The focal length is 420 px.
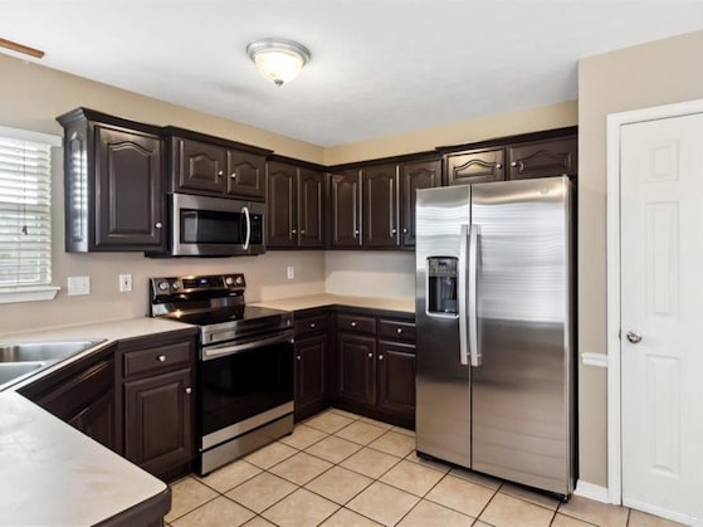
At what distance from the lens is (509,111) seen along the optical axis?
325cm

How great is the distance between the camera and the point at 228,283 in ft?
11.3

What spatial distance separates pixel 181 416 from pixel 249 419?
0.48 meters

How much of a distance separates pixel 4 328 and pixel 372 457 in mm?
2316

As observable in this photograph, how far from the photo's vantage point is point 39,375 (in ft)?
5.42

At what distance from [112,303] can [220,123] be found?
1.62 metres

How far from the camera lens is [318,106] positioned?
316cm

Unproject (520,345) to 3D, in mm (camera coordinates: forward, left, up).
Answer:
(2398, -972, -471)

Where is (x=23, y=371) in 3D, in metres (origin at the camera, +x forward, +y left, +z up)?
(1.80, 1.37, -0.45)

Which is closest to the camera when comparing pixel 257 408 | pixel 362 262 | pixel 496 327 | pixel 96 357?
pixel 96 357

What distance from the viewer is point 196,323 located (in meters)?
2.73

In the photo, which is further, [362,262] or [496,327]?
[362,262]

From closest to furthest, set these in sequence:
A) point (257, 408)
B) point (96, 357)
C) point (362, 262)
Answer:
1. point (96, 357)
2. point (257, 408)
3. point (362, 262)

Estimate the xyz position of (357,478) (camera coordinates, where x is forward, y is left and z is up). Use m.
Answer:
(2.59, -0.04, -1.32)

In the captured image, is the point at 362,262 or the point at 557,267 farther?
the point at 362,262

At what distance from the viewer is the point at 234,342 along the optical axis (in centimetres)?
280

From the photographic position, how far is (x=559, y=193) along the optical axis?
2.27 meters

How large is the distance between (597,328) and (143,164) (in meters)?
2.89

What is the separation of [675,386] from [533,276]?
2.87 ft

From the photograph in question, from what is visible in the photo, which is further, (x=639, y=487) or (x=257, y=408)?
(x=257, y=408)

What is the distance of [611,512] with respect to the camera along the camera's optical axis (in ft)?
7.20

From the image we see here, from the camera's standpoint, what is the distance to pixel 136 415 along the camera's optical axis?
2.37 m

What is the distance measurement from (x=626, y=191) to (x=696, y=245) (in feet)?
1.37
